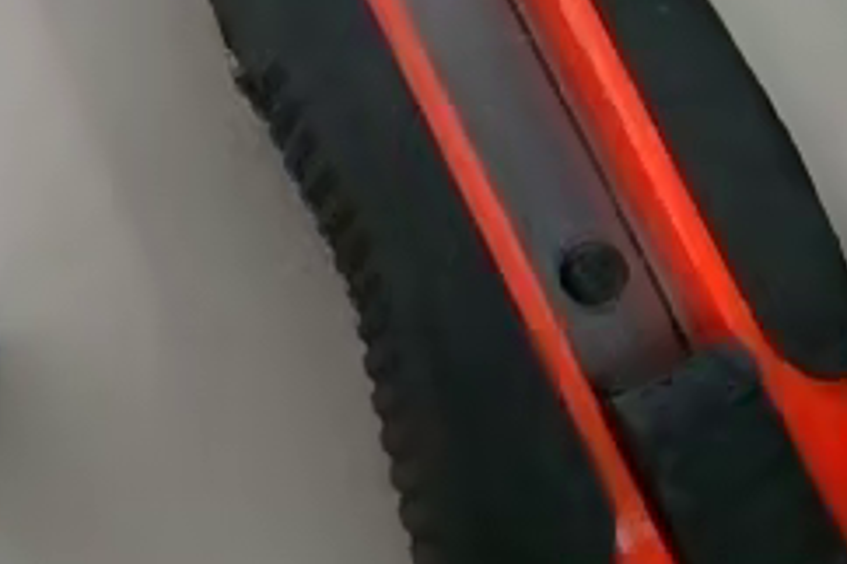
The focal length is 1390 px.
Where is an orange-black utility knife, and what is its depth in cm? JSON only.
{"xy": [659, 474], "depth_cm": 9.1}
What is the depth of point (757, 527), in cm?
9.2
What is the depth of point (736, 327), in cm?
9.5
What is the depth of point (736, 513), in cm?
9.2
